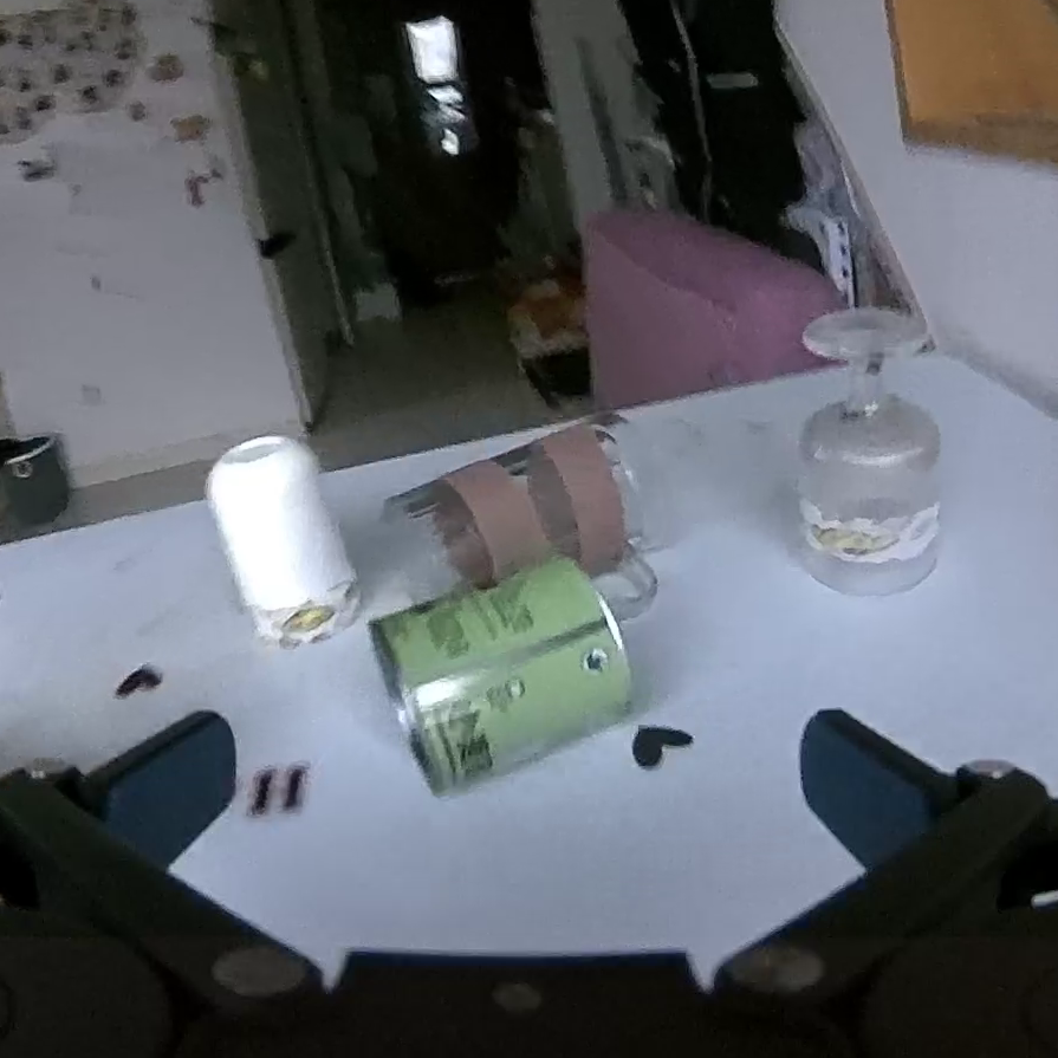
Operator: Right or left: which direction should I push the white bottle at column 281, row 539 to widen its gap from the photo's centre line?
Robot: left
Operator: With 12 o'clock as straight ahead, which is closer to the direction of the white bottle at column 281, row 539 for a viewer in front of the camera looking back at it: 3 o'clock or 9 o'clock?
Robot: 3 o'clock
